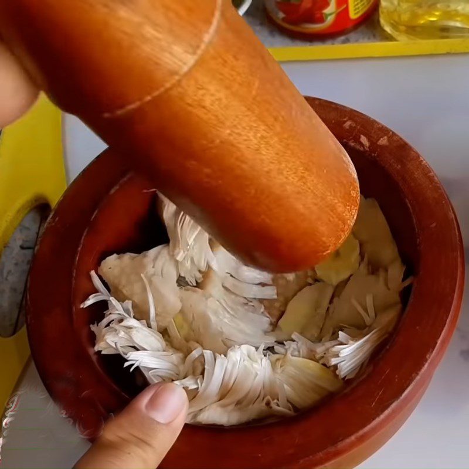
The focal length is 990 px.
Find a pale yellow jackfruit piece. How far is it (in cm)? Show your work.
Location: (135, 286)
Opposite edges: (109, 256), (180, 309)
Size in the image = sqrt((180 - 109)^2 + (309 - 256)^2) = 89 px
True size ≈ 3.3 cm
Distance from the camera = focal length * true size / size in the image = 990 * 3.3 / 89 = 36.7 cm
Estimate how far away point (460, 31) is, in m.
0.456
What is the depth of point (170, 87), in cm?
26.5
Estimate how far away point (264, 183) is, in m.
0.293
